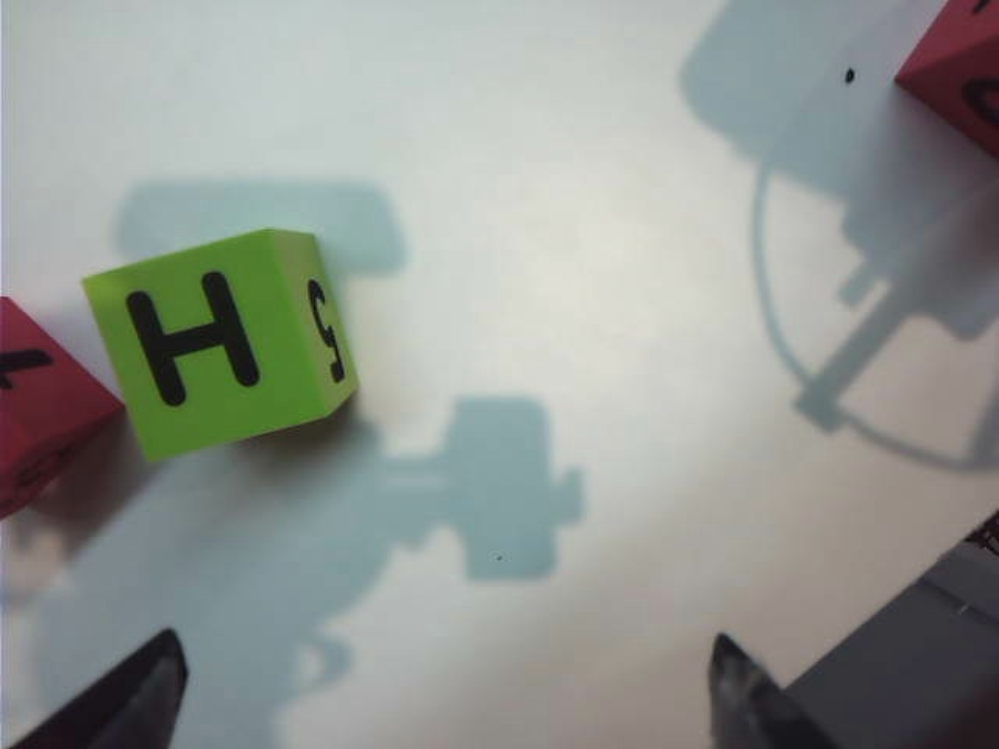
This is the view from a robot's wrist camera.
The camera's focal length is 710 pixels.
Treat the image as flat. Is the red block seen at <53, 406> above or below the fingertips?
Above
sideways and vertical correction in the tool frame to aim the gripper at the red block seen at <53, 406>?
12.4 cm to the left; 2.8 cm down
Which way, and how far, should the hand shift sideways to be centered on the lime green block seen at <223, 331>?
6.7 cm to the left
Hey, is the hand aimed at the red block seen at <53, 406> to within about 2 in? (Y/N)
N
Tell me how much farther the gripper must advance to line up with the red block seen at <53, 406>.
About 11.0 cm
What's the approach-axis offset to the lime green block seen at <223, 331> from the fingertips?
About 10.2 cm
